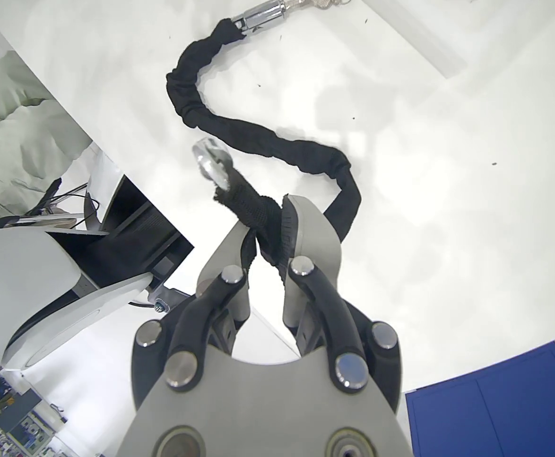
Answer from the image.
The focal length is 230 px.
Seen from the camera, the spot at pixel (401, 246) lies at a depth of 258 millimetres.
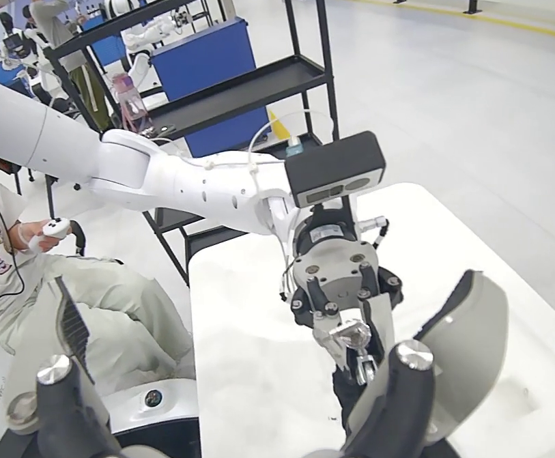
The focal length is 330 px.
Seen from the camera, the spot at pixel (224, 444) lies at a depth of 471 millimetres.
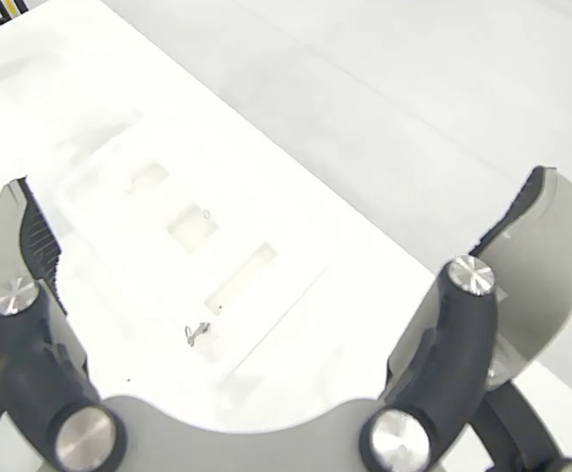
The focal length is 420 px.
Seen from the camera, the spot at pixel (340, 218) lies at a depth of 512 millimetres.
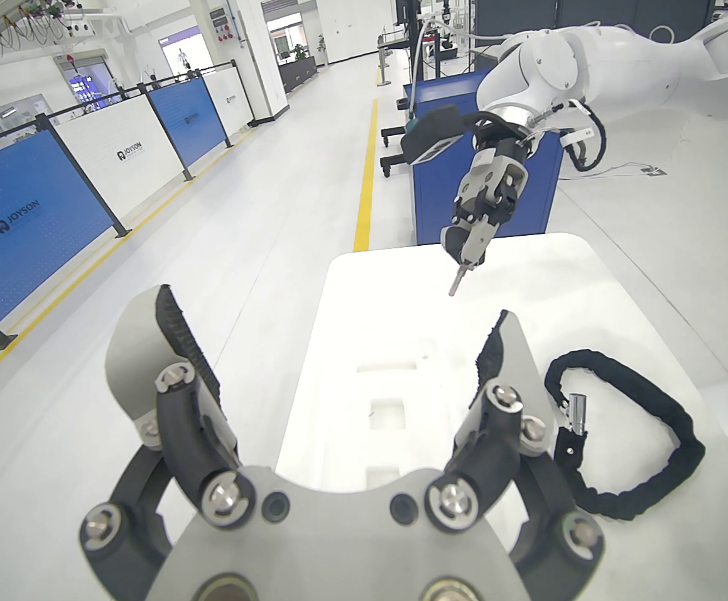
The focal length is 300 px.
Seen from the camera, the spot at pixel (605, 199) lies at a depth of 1855 millimetres.
